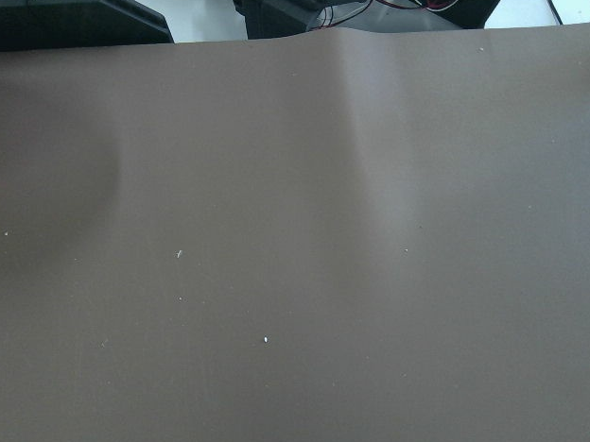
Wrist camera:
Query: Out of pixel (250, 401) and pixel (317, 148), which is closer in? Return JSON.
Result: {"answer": "pixel (250, 401)"}
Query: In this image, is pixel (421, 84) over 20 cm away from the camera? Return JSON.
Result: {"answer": true}
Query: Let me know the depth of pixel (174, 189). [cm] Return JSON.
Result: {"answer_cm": 38.0}
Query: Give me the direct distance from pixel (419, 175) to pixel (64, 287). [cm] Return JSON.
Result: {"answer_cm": 31.3}
